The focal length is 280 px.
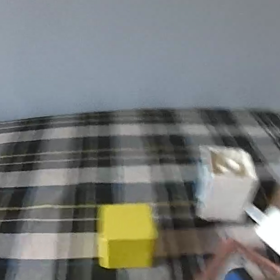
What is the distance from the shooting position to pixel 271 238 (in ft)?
0.46

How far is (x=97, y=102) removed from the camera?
315 millimetres

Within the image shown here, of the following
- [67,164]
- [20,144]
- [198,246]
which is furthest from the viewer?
[20,144]

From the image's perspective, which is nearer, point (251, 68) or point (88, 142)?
point (88, 142)

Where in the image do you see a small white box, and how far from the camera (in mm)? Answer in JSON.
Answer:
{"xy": [227, 183], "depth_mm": 163}

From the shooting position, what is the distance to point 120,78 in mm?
305

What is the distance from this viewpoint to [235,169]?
17.1 centimetres

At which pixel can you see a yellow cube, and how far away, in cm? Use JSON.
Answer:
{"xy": [126, 236], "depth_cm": 14.0}

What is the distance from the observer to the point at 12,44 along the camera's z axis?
269mm

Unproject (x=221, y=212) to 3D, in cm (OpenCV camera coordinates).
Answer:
(5.5, 4.6, 17.6)

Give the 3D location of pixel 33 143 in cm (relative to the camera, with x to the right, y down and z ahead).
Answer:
(-10.4, 0.1, 26.1)

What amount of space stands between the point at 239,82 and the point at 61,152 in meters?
0.22

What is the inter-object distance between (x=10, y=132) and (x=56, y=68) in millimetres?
87

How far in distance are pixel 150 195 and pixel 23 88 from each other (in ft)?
0.64

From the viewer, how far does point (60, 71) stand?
0.960 feet

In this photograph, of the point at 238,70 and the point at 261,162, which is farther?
the point at 238,70

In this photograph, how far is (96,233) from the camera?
0.17 meters

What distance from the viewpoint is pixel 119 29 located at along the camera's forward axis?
0.914ft
